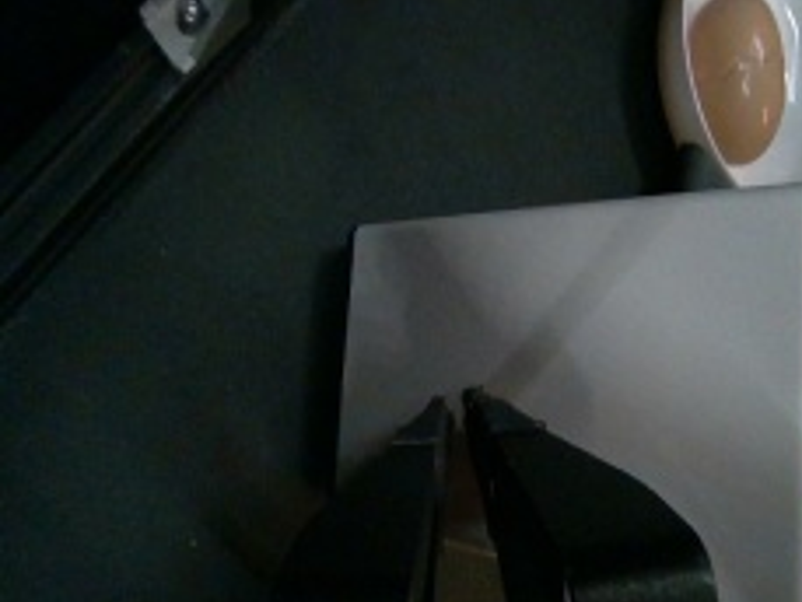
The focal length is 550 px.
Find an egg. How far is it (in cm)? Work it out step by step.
Location: (737, 50)
Opposite edges: (695, 77), (782, 77)
Apparent size = 782 - 695 = 87 px
True size ≈ 3.8 cm
Distance from the camera = focal length × true size / apparent size = 550 × 3.8 / 87 = 24.0 cm
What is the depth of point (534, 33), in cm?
22.8
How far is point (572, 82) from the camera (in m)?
0.235
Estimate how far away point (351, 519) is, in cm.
8.8
